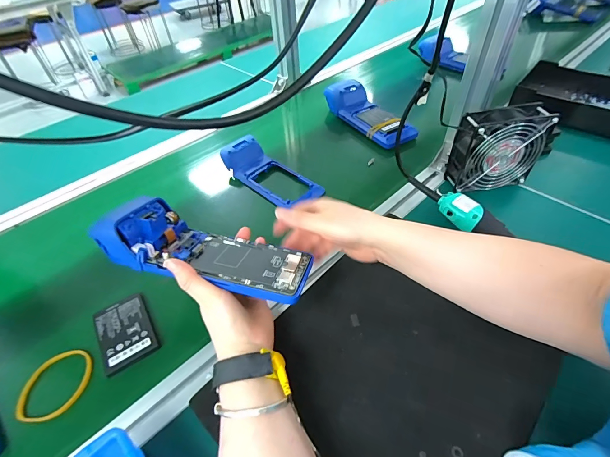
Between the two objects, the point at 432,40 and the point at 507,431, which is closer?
the point at 507,431

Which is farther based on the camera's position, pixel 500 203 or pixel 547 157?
pixel 547 157

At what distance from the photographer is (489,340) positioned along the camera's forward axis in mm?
333

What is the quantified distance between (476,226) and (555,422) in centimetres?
22.6

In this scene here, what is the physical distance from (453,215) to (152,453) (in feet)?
1.439

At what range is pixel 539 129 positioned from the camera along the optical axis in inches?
17.26

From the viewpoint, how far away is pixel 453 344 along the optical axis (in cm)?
33.8

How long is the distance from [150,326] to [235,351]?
15.4cm

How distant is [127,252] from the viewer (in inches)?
12.84

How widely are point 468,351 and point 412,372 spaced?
0.209 feet

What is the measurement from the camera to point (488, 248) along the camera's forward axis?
1.033ft

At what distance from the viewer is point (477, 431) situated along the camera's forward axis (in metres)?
0.286

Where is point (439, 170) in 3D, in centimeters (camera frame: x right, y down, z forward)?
(22.8, -9.9, 54.7)

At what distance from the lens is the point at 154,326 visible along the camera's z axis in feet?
1.274

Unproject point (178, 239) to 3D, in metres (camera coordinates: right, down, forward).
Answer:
(-0.143, 0.013, 0.366)

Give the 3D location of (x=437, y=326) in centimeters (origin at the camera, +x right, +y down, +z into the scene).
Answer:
(14.6, 10.8, 35.3)

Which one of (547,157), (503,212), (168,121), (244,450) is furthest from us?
(547,157)

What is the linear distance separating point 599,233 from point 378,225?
0.358 meters

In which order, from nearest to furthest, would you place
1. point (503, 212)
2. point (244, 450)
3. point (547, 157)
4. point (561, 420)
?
point (244, 450)
point (561, 420)
point (503, 212)
point (547, 157)

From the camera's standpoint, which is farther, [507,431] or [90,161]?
[90,161]

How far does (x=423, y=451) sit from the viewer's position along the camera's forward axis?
0.918ft

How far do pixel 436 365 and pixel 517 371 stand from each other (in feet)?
0.242

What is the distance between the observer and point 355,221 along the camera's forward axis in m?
0.333
